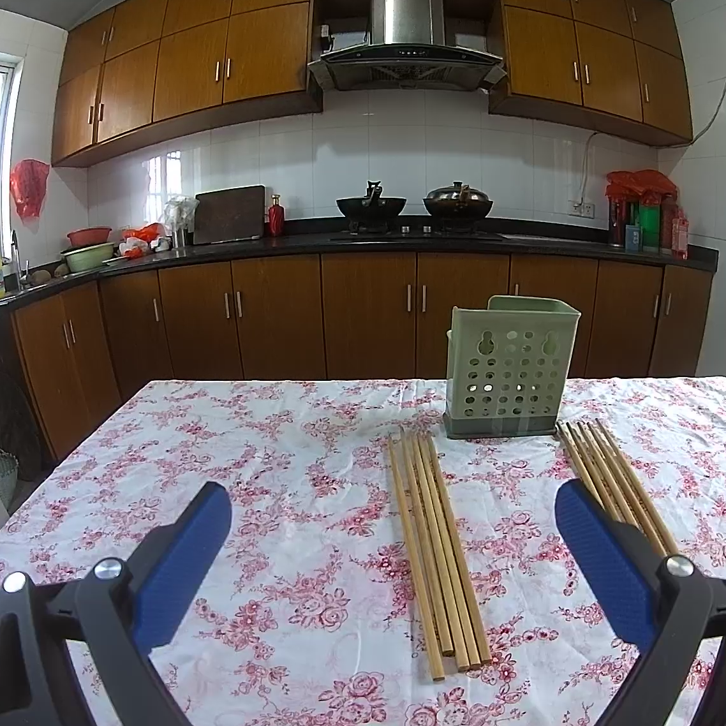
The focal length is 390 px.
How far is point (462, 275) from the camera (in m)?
1.480
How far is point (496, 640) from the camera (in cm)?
19.2
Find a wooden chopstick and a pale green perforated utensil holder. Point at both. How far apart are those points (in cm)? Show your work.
Wooden chopstick: at (395, 474), depth: about 34.8 cm
Pale green perforated utensil holder: at (509, 351), depth: about 37.4 cm
Offset across the image: about 15.9 cm
Depth offset = 37.4 - 34.8 = 2.6 cm
Total distance = sqrt(offset across the image^2 + depth offset^2) = sqrt(15.9^2 + 2.6^2) = 16.1 cm
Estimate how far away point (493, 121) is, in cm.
170.2
